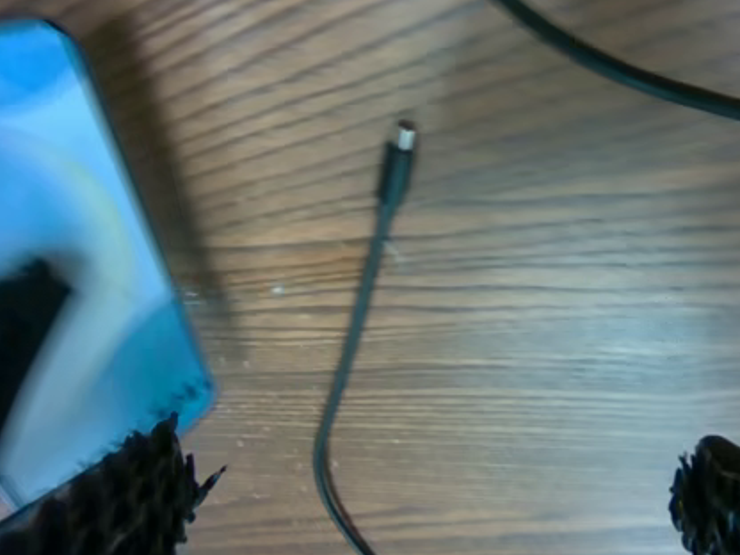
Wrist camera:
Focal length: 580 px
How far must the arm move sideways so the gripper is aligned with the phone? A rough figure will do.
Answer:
128 mm left
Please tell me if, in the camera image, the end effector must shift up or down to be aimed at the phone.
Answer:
Up
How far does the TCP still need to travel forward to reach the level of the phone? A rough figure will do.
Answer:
86 mm
